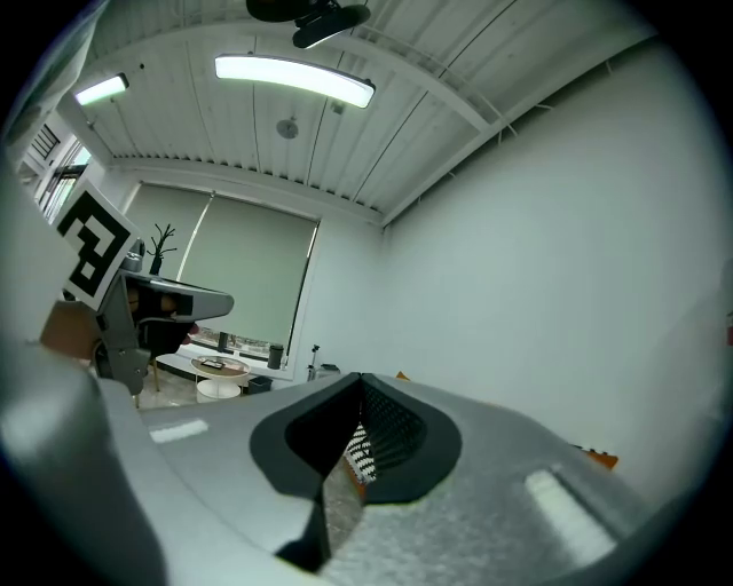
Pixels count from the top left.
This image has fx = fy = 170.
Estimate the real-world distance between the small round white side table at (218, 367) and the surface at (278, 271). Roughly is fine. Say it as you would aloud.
One hundred thirty-three centimetres
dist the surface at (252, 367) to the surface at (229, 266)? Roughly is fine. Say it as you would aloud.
One hundred thirty centimetres
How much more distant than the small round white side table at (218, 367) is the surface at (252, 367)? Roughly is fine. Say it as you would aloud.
Fifty-three centimetres
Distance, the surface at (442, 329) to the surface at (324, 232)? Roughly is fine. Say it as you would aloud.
One hundred eighty-eight centimetres
